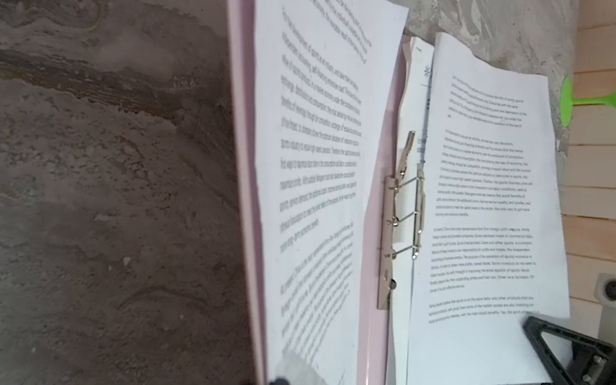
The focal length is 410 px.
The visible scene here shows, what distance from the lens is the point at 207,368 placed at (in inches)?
8.52

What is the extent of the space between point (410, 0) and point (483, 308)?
28.3 cm

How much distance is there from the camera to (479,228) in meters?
0.441

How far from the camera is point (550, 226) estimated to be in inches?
20.87

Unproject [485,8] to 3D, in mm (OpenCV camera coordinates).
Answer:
(183, -182, 450)

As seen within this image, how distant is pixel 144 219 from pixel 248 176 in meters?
0.115

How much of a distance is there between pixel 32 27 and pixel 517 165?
0.503 meters

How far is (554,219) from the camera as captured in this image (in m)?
0.540

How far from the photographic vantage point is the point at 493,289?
1.462 feet

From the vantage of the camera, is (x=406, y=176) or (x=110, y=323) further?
(x=406, y=176)

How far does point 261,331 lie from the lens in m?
0.089

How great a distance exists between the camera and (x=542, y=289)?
1.605 feet

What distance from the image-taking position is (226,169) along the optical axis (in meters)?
0.214

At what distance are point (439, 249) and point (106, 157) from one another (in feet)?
1.011

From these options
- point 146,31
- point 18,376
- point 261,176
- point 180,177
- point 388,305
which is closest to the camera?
point 261,176

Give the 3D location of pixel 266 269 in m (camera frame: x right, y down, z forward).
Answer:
(-0.010, 0.016, 0.094)

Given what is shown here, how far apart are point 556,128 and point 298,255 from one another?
709mm

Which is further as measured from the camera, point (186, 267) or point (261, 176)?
point (186, 267)

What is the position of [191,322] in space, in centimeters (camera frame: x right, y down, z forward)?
(-5.9, 6.1, 20.6)

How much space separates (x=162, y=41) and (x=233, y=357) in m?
0.159

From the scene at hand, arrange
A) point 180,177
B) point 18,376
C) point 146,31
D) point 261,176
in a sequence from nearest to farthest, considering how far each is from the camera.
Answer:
1. point 261,176
2. point 18,376
3. point 146,31
4. point 180,177

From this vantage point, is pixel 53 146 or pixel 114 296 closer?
pixel 53 146

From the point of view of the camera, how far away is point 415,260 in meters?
0.360
